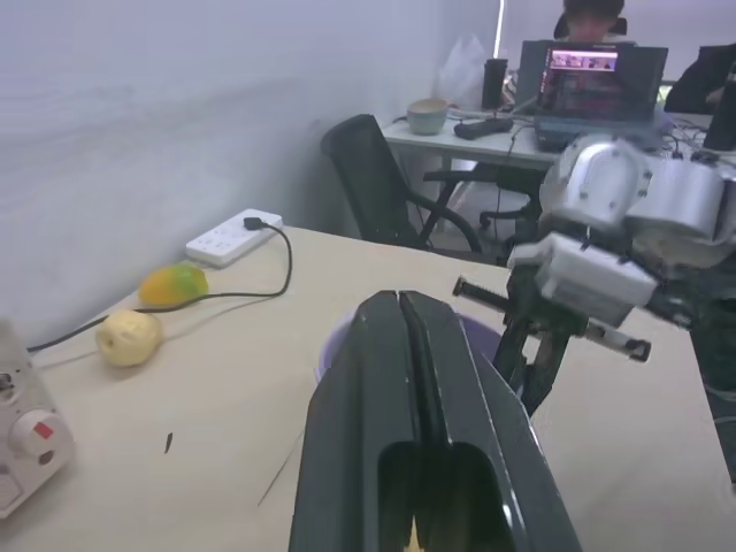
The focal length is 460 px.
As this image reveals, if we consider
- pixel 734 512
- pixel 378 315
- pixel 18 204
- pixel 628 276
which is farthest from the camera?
pixel 18 204

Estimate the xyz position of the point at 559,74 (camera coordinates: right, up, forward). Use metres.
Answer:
(0.583, 0.612, 1.354)

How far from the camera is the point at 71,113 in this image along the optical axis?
21.61 inches

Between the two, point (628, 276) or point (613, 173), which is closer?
point (628, 276)

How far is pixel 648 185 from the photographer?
0.934 ft

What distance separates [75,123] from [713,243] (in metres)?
0.658

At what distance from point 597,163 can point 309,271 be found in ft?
1.652

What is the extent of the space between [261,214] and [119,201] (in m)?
0.254

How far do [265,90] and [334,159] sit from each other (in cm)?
19.6

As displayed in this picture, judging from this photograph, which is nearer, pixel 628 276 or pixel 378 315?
pixel 378 315

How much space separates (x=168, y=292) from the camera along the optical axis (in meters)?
0.605

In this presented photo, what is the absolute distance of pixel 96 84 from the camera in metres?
0.568

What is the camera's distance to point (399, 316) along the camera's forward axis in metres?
0.083

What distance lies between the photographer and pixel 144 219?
0.658 metres

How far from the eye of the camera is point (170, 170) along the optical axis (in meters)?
0.687

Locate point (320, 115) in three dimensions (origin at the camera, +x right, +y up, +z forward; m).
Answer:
(-0.097, 0.353, 0.991)

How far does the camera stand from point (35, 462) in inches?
14.44

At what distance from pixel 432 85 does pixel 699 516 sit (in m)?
1.489

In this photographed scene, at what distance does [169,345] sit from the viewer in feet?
1.837

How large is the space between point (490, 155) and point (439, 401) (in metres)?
1.283

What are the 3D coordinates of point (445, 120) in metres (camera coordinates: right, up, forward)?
(0.263, 0.516, 1.488)

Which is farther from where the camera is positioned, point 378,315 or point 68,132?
point 68,132

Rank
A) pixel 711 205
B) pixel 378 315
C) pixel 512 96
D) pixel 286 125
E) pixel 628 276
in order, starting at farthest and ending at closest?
pixel 512 96
pixel 286 125
pixel 711 205
pixel 628 276
pixel 378 315
